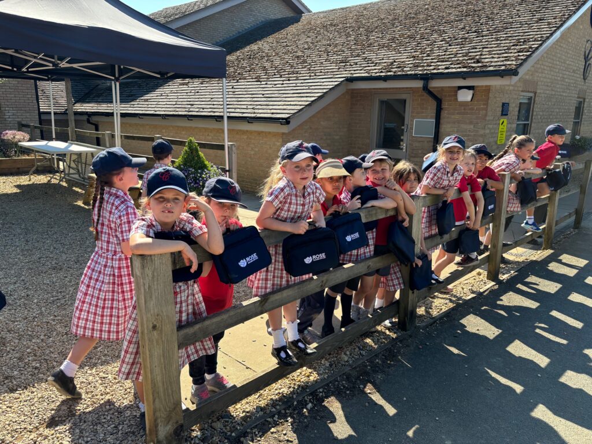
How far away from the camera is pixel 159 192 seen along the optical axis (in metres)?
2.41

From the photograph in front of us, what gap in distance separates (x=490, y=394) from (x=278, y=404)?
4.95 ft

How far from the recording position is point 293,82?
1169cm

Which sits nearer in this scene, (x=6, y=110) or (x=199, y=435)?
(x=199, y=435)

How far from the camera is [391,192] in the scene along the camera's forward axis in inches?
144

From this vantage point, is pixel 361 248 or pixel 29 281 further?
pixel 29 281

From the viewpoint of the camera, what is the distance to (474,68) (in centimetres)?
870

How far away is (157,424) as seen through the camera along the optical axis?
2.40 m

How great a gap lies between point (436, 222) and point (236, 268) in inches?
101

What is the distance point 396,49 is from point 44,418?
1099 centimetres

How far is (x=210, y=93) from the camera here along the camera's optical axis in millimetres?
13164

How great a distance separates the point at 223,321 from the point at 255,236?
53cm

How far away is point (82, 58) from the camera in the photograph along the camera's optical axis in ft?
18.7

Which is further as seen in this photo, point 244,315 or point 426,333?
point 426,333

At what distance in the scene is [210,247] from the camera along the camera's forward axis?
96.2 inches

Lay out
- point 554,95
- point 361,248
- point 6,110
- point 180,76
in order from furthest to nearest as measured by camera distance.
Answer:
point 6,110
point 554,95
point 180,76
point 361,248

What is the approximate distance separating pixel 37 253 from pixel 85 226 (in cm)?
140

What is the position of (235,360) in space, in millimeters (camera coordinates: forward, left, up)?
(3570, 484, -1098)

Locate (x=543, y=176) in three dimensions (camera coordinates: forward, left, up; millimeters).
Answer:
(6285, -3451, 642)

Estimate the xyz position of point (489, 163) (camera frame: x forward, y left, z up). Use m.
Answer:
(5.66, -2.43, 0.74)

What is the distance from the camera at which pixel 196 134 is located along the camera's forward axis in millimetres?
12688

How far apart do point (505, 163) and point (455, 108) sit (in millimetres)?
4507

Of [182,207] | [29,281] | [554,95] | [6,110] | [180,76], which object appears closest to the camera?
[182,207]
